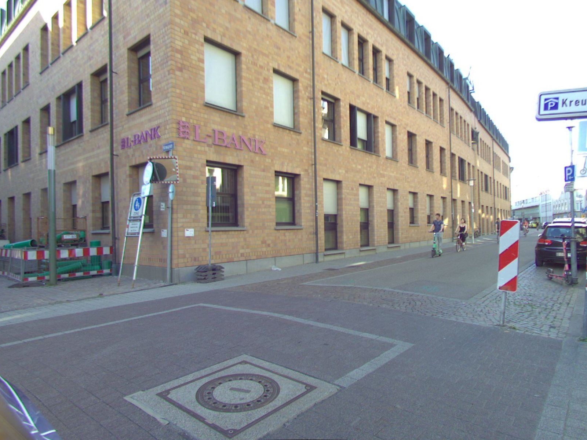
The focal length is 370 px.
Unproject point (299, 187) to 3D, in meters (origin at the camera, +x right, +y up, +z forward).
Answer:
(0.24, 1.26, 14.72)

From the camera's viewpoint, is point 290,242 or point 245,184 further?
point 290,242

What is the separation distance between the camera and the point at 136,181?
12313mm

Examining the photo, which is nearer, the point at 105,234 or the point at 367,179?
the point at 105,234

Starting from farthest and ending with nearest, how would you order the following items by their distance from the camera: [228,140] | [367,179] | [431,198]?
[431,198], [367,179], [228,140]

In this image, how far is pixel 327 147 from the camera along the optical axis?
1605 centimetres

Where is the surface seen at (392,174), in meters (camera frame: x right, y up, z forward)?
(5.73, 2.54, 20.85)

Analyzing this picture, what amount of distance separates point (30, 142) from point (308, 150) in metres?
15.8

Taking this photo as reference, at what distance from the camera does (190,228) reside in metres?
10.8

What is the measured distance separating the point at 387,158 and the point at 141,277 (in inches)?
563

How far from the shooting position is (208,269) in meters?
10.5

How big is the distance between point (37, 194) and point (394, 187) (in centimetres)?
1862

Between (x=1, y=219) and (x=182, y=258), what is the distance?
19020 millimetres

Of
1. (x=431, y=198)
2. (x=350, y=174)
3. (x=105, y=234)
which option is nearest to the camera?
(x=105, y=234)

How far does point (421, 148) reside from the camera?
24319 mm

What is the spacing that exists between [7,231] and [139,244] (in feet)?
57.3

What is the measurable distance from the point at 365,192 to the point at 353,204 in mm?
1962

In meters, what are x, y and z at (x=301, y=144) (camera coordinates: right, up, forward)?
(0.32, 2.96, 14.71)

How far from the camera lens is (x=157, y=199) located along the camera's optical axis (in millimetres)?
10934

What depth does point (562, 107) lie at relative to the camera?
15.4ft

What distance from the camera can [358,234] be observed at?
1781 cm

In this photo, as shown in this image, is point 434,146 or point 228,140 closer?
point 228,140

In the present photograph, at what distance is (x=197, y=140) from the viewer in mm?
10962
